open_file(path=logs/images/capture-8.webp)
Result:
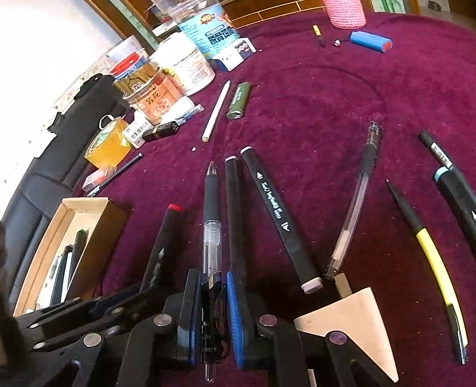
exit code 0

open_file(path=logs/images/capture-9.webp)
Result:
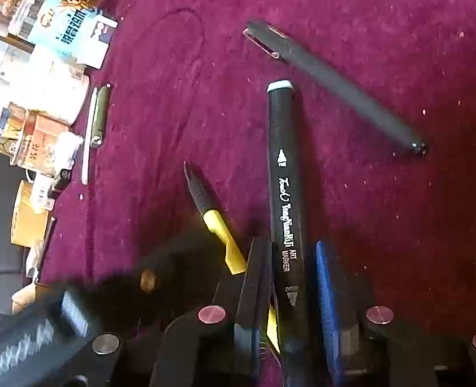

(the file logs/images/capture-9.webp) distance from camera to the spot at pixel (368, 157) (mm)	129
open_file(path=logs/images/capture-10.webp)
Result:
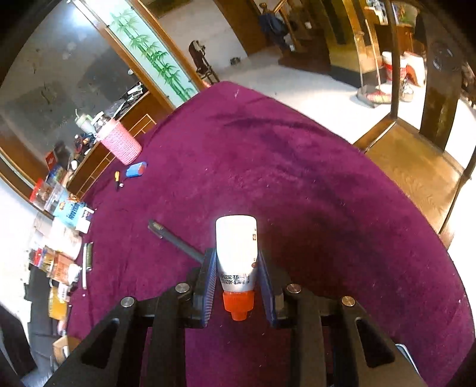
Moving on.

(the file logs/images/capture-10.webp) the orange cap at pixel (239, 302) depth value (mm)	103
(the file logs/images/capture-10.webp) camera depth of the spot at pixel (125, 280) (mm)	230
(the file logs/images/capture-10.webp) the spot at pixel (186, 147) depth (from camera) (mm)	347
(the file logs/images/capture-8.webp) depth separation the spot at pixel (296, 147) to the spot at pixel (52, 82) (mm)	818
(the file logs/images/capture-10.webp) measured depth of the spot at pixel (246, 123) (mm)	286
